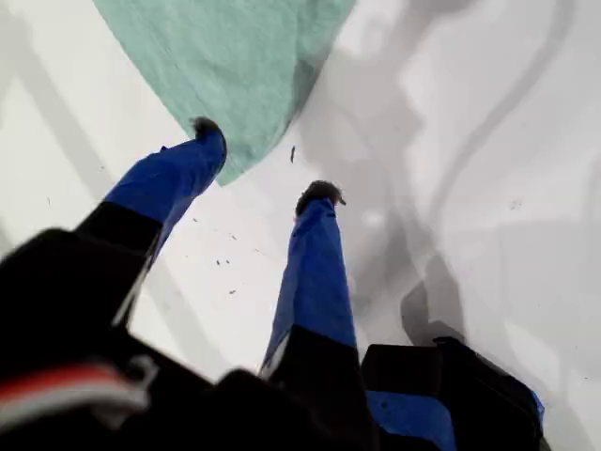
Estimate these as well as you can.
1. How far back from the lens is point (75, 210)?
~15.0 inches
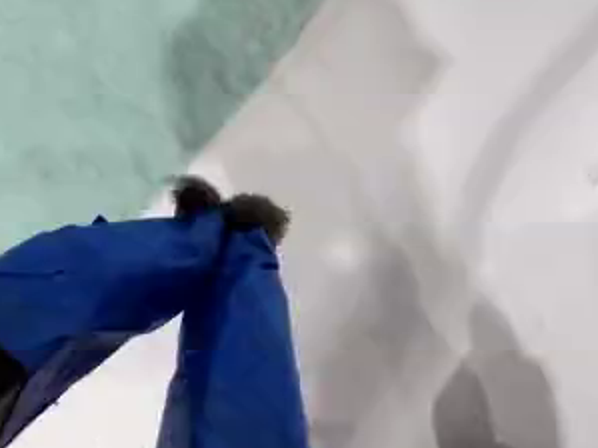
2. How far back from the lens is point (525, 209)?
~10.8 inches
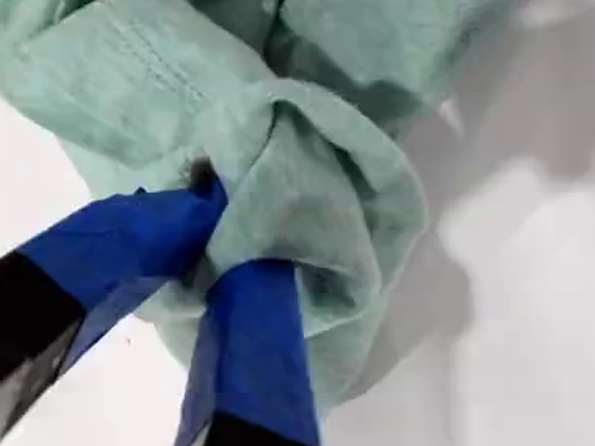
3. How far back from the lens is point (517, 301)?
~9.8 inches
